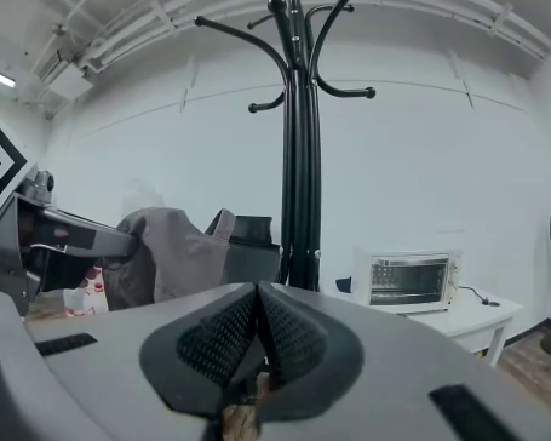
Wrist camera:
Has the spot at pixel <268, 208> got more than 0.66 meters of space between it and the camera? Reply YES or NO.
Answer:
YES
what depth is the spot at pixel <239, 148> at
No need to be exact.
Answer:
The camera is separated from the spot at pixel <239, 148> by 1.26 meters.
The spot at pixel <396, 113> closer than 2.5 meters to the lens? Reply YES or NO.
Answer:
YES
Along the viewing direction, how far away is the spot at pixel <310, 119>? No need to be exact.
Answer:
In this image, the depth of the spot at pixel <310, 119> is roughly 0.23 meters.
Nearer to camera: the spot at pixel <338, 35>, or the spot at pixel <287, 152>?
Answer:
In the depth comparison of the spot at pixel <338, 35> and the spot at pixel <287, 152>, the closer one is the spot at pixel <287, 152>.
